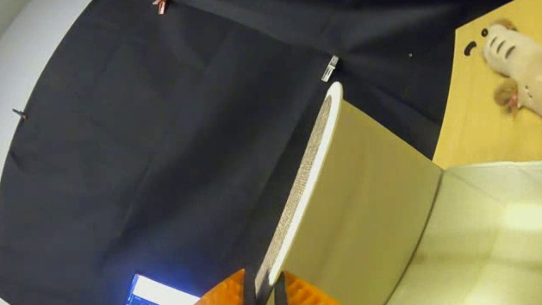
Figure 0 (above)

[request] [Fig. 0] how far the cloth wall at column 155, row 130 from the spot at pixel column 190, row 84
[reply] 232 millimeters
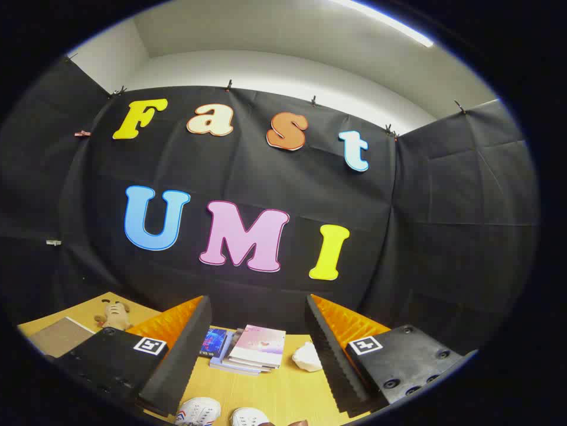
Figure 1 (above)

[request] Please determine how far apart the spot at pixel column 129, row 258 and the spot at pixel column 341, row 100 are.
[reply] 1658 millimeters
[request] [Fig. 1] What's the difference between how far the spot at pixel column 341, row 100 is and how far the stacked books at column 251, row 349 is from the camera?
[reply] 599 millimeters
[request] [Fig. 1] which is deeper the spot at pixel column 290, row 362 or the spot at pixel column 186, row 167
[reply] The spot at pixel column 186, row 167
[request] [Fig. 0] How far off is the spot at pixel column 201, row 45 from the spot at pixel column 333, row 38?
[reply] 498 millimeters
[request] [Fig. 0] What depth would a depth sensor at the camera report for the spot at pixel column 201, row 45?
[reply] 996 millimeters
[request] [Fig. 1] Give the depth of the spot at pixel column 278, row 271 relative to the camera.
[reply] 828 millimeters
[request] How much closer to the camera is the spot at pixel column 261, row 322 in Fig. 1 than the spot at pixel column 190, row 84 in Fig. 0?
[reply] 197 millimeters
